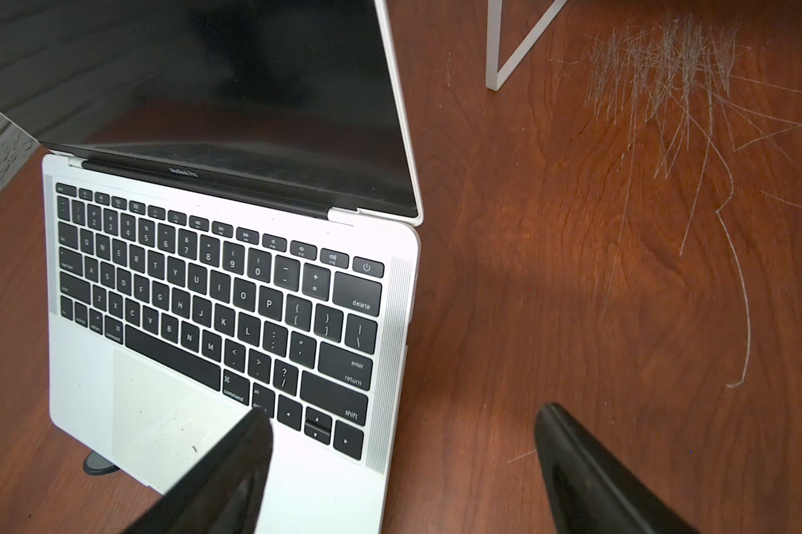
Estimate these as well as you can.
[INFO] the laptop lid @ (x=207, y=73) ahead of fingertips along the gripper's pointing direction: 8.7 cm.
[INFO] side offset from the gripper to the laptop lid @ (x=207, y=73): Left: 8.5 cm.
[INFO] the laptop lid @ (x=207, y=73) vertical alignment error from the gripper axis, hand camera: Up: 8.6 cm.
